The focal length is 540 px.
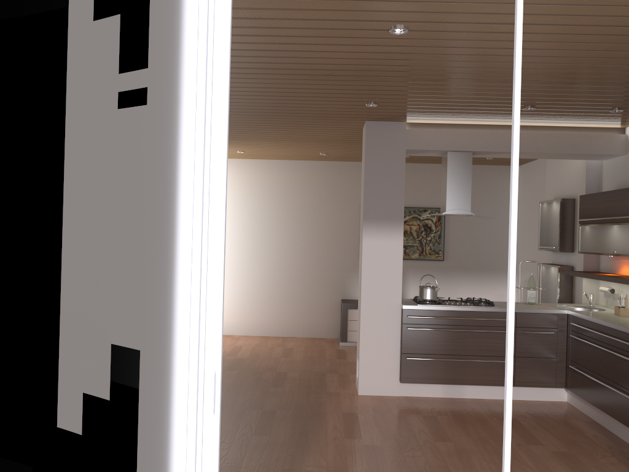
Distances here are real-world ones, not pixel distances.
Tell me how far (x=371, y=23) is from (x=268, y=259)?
18.7 ft

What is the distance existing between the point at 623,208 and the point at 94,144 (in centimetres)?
450

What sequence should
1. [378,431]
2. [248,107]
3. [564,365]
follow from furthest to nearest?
[564,365] > [248,107] > [378,431]

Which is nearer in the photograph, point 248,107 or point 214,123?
point 214,123

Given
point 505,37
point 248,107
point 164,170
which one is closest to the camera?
point 164,170

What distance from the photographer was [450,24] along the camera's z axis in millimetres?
2909

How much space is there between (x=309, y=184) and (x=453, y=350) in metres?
3.85

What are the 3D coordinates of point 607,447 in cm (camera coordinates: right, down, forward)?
(224, 162, 416)

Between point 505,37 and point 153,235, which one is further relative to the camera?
point 505,37

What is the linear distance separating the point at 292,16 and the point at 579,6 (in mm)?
1420

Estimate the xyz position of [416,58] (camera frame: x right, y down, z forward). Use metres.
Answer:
(0.65, -1.13, 3.47)

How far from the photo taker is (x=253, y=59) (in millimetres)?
3573

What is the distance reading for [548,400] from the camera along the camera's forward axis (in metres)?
5.34

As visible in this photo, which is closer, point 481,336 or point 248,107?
point 248,107

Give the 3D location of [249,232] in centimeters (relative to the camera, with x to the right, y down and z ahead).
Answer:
(-100, -5, 833)

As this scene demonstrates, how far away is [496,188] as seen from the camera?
325 inches

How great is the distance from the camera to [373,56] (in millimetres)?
3446

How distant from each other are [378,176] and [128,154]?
3.67m

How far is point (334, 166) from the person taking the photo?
27.3ft

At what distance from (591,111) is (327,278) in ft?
14.9

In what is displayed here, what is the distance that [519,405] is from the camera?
5.18 m

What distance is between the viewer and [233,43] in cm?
329

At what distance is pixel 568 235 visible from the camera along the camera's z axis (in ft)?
19.9
